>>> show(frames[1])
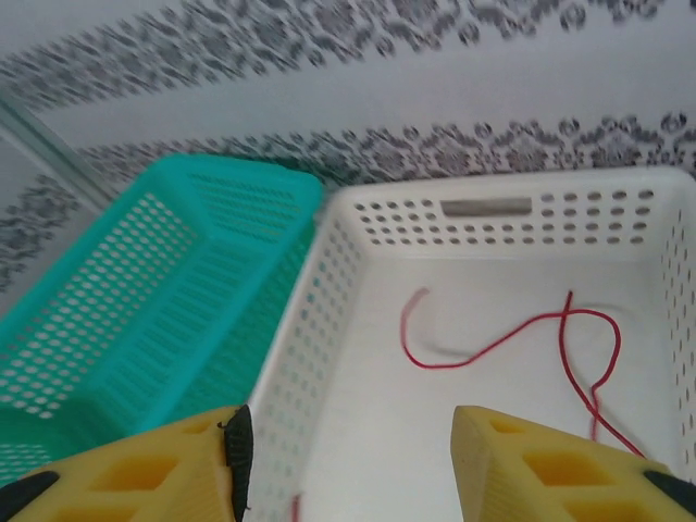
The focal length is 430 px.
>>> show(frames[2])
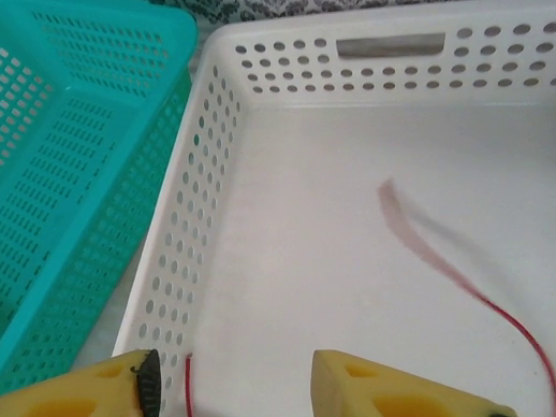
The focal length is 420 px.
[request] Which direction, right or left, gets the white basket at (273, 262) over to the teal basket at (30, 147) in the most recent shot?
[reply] left
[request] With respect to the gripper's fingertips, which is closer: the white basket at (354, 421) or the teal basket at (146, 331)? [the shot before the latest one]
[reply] the white basket
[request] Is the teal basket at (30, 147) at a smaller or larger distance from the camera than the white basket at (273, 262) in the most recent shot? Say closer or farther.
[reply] farther
